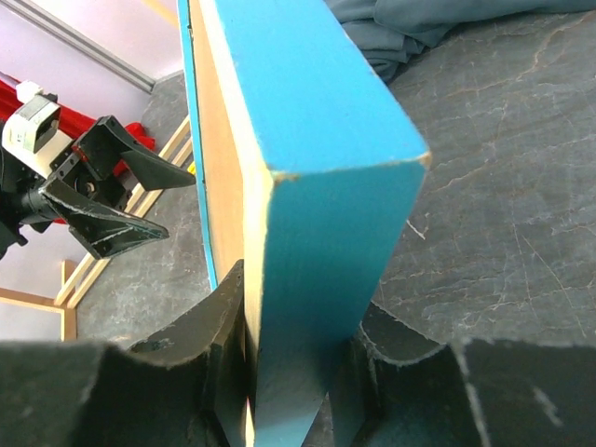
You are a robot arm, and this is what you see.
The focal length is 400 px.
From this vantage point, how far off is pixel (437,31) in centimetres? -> approximately 41.5 cm
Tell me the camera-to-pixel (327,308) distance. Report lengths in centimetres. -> approximately 7.7 cm
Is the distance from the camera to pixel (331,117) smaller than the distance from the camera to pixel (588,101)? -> yes
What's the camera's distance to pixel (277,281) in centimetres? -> approximately 6.7 cm
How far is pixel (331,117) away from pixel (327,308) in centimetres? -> approximately 3.6 cm
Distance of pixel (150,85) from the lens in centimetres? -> approximately 98.8 cm
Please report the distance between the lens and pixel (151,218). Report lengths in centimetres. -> approximately 73.4 cm
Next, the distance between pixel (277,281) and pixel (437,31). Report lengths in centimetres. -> approximately 43.2 cm
